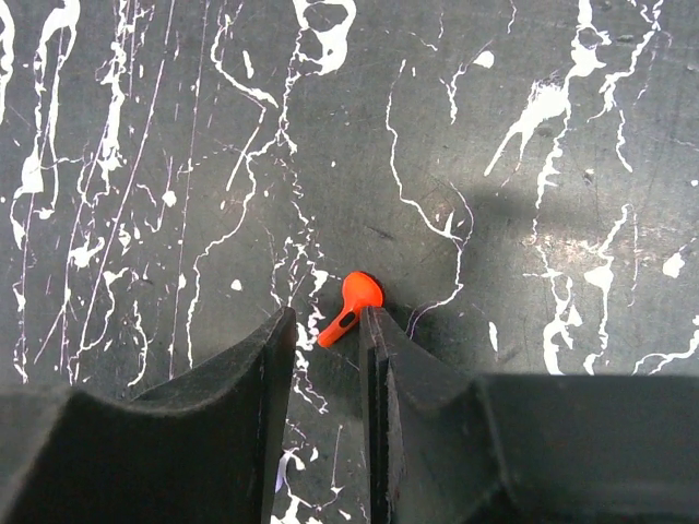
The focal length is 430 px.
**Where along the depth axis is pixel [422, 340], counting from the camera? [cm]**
15.8 centimetres

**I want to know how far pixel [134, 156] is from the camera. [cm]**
18.8 centimetres

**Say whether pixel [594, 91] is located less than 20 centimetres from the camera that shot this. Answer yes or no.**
Yes

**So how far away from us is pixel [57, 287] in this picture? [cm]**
20.5 centimetres

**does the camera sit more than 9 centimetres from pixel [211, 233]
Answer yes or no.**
Yes

